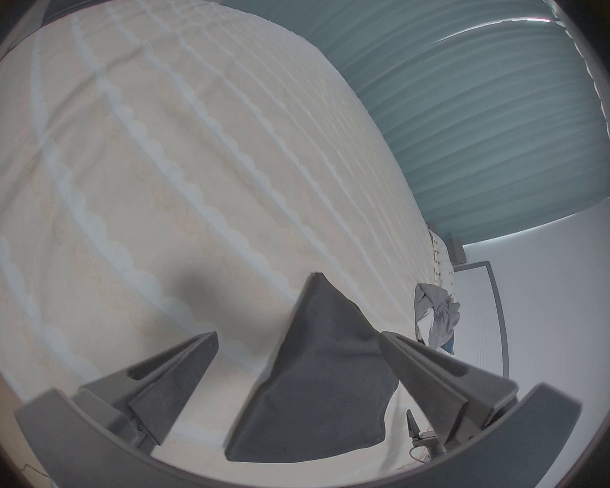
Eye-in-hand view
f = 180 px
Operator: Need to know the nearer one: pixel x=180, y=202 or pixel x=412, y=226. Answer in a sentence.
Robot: Of pixel x=180, y=202 and pixel x=412, y=226, the lower depth value goes to pixel x=180, y=202.
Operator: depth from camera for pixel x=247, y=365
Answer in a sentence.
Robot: The distance between the camera and pixel x=247, y=365 comes out to 4.9 inches.
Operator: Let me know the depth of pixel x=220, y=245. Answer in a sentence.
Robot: From the lens, pixel x=220, y=245 is about 5.5 inches away.
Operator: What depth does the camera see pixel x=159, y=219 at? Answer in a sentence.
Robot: The depth of pixel x=159, y=219 is 4.3 inches.
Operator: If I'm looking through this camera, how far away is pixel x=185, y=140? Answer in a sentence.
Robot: In camera coordinates, pixel x=185, y=140 has a depth of 5.2 inches.
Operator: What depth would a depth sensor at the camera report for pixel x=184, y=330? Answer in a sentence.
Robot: The depth of pixel x=184, y=330 is 4.0 inches.
